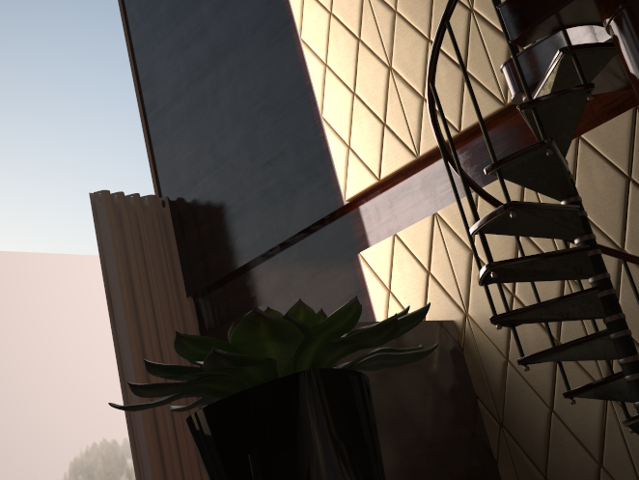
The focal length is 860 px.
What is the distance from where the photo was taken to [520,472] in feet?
14.2

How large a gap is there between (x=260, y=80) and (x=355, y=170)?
3.87ft

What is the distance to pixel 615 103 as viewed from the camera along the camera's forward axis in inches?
164

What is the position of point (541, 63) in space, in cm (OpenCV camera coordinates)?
(92, -74, 363)

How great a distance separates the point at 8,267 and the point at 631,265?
173 inches

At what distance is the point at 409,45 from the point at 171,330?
2704 mm

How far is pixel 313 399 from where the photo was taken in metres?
0.59

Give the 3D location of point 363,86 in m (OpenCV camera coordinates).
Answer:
(0.26, -0.93, 5.19)

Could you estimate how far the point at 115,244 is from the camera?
612 centimetres

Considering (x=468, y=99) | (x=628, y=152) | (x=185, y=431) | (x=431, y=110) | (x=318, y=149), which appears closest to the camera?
(x=431, y=110)

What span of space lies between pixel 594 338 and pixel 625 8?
1262 mm

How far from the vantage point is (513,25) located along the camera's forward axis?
324 centimetres

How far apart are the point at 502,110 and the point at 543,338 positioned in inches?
46.9

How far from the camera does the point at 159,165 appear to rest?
675 centimetres

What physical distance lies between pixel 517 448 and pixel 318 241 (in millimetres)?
1857

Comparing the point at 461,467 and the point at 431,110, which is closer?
the point at 431,110

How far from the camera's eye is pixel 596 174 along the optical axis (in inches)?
162

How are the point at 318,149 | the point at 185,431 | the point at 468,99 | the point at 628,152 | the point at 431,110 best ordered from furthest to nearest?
1. the point at 185,431
2. the point at 318,149
3. the point at 468,99
4. the point at 628,152
5. the point at 431,110

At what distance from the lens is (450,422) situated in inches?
169

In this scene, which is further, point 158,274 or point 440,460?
point 158,274

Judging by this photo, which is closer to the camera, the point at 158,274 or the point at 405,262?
the point at 405,262

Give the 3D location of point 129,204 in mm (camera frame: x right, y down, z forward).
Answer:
(-1439, -271, 6413)

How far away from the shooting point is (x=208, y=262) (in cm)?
624
